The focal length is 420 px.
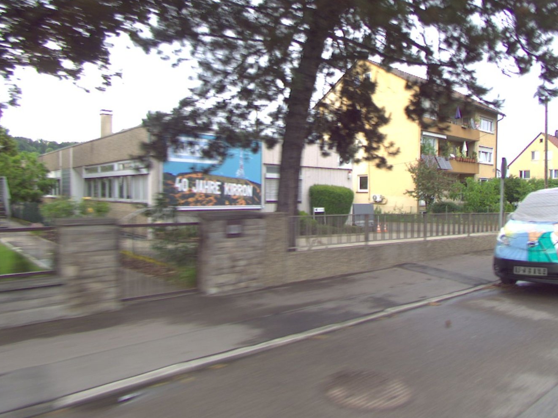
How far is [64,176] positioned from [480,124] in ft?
102

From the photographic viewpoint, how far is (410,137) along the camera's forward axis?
29.8m

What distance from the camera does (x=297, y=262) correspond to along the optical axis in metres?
7.21

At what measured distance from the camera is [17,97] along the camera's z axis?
10.2m

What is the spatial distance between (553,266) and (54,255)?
7.08m

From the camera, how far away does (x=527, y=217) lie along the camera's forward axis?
24.9 ft

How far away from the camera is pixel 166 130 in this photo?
31.4 ft

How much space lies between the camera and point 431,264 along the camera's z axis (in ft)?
30.0

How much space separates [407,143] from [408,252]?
73.2 ft

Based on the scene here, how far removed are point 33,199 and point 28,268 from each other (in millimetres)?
24936

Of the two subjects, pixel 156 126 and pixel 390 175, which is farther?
pixel 390 175

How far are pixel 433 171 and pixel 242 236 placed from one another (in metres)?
22.8

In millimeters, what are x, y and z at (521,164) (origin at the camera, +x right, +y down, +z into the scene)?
(37348, -6656, 63719)

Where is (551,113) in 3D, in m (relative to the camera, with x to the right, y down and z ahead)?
(14.11, -4.78, 21.36)

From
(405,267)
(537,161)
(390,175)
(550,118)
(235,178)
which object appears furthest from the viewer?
(537,161)

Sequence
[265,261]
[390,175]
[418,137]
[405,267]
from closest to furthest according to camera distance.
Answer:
[265,261] < [405,267] < [418,137] < [390,175]

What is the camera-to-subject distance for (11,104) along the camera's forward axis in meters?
9.91

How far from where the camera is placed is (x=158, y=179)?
17175 millimetres

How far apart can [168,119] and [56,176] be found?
78.4 ft

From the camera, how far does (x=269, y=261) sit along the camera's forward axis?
6.80 metres

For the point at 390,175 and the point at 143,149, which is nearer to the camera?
the point at 143,149

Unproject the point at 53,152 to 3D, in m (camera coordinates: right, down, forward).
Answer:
(-16.02, -3.90, 30.05)

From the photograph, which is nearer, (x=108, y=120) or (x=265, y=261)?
(x=265, y=261)
